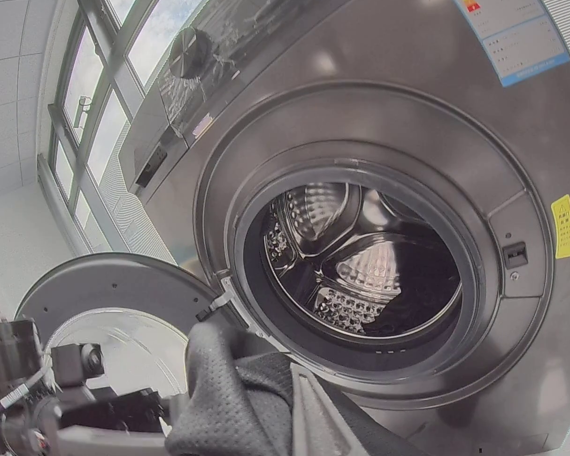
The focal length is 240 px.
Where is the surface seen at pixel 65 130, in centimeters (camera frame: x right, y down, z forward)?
(-249.8, -114.8, 209.8)

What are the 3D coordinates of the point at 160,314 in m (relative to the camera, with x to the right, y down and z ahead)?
(-0.192, 0.132, 0.337)

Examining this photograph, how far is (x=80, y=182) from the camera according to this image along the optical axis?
228.7 cm

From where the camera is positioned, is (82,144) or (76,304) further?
(82,144)

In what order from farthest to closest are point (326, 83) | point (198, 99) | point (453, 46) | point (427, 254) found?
point (427, 254) > point (198, 99) > point (326, 83) > point (453, 46)

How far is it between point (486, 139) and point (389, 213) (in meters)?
0.351

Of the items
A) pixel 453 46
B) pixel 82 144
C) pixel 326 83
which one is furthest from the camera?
pixel 82 144

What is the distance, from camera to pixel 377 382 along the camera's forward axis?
305 mm

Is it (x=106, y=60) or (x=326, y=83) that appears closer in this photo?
(x=326, y=83)

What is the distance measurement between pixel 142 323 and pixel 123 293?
0.054 metres

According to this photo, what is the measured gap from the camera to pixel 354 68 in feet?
0.570

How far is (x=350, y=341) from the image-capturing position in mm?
389

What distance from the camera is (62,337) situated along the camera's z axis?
0.273 metres

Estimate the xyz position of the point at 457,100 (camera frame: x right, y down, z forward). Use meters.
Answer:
(0.128, -0.095, 0.147)

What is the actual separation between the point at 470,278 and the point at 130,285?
0.430 m

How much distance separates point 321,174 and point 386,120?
0.251ft

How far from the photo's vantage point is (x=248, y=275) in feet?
1.189

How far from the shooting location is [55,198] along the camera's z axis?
8.873 feet

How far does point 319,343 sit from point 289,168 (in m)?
0.297

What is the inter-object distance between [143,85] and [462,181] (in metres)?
1.832

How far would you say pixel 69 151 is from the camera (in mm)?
2180

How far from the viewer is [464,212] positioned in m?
0.182

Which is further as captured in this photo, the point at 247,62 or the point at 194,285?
the point at 194,285
